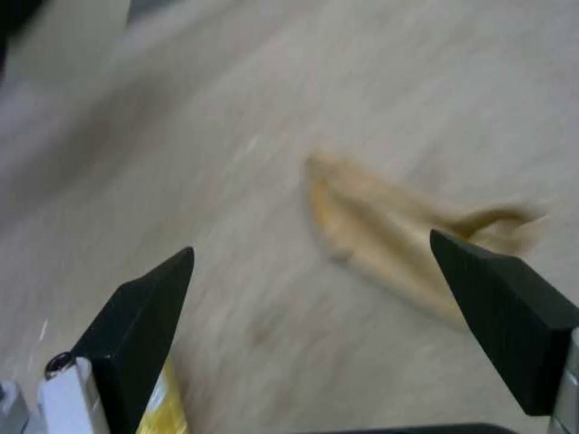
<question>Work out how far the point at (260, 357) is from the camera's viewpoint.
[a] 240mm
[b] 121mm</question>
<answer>[a]</answer>
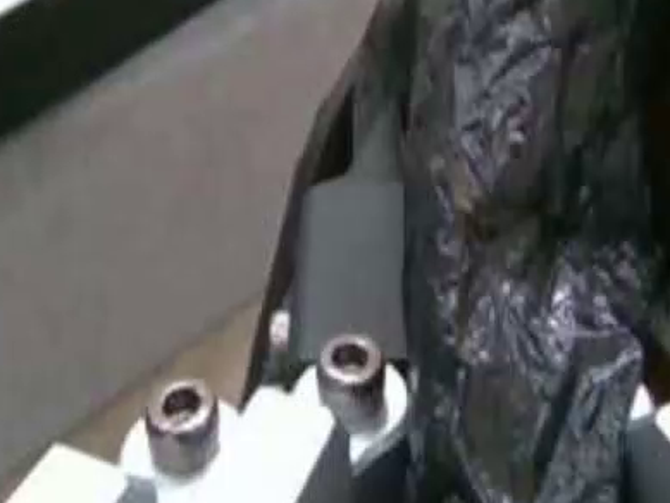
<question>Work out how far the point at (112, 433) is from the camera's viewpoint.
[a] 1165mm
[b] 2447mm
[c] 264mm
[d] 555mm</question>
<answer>[d]</answer>
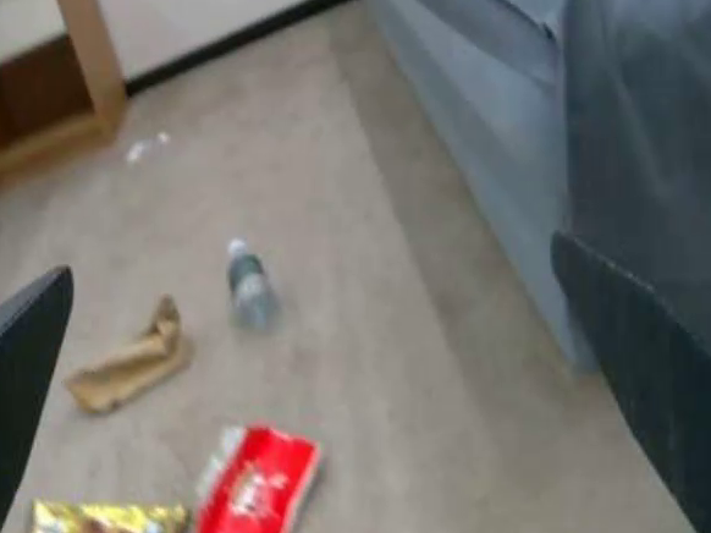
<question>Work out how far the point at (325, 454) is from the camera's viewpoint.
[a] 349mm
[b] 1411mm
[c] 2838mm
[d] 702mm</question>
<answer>[d]</answer>
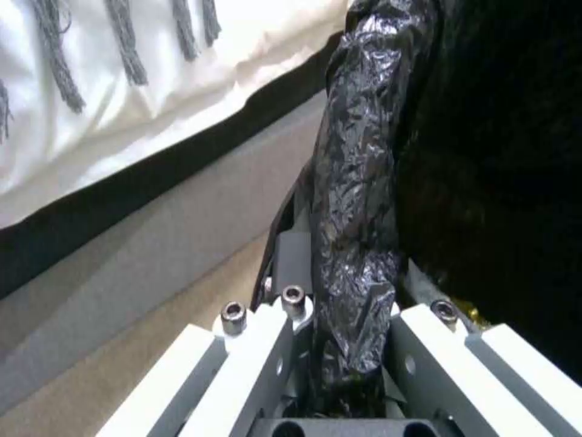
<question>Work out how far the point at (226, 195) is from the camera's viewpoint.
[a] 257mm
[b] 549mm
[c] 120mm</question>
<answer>[b]</answer>
